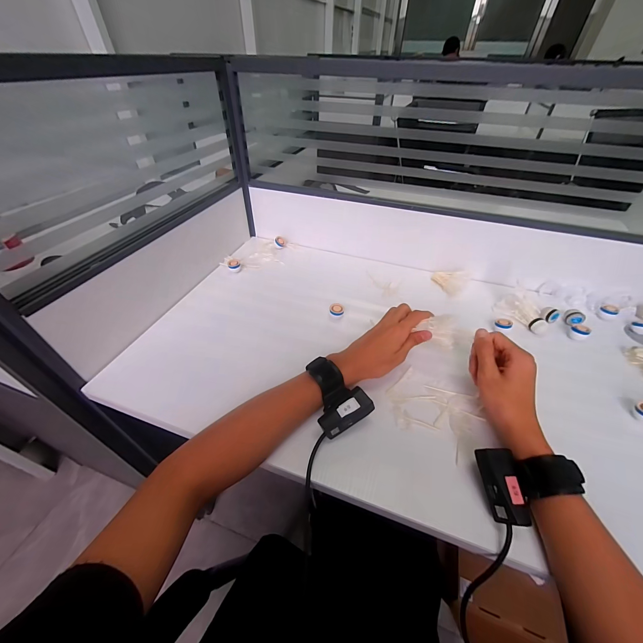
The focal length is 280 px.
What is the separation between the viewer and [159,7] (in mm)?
1061

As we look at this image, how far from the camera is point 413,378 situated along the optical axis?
425mm

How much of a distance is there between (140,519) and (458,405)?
0.384 metres

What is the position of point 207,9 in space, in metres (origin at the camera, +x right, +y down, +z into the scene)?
(-0.498, -1.361, 1.219)

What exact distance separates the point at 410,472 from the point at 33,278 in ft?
1.675

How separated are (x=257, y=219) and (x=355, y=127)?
48.6cm

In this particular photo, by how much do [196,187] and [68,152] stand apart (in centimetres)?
56.0

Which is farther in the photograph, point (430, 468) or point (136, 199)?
point (136, 199)

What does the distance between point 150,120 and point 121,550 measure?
4.129ft

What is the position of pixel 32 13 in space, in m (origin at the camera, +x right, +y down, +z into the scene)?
(-0.726, -0.772, 0.700)

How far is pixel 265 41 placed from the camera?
1.569m

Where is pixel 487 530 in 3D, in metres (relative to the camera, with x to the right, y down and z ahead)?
(0.174, 0.219, 0.292)

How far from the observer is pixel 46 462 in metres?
0.991

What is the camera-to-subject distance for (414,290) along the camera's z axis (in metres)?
0.584

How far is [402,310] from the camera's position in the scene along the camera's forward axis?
0.432m

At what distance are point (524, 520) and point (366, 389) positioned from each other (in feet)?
0.694

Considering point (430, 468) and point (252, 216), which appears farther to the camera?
point (252, 216)

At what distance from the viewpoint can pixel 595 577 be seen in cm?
23.5

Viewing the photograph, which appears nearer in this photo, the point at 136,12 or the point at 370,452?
the point at 370,452

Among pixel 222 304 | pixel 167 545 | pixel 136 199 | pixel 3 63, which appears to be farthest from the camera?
pixel 222 304

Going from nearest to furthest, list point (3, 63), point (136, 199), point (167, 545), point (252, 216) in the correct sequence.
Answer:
point (167, 545), point (3, 63), point (136, 199), point (252, 216)

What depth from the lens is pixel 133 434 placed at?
0.517m

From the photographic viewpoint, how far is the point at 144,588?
8.32 inches
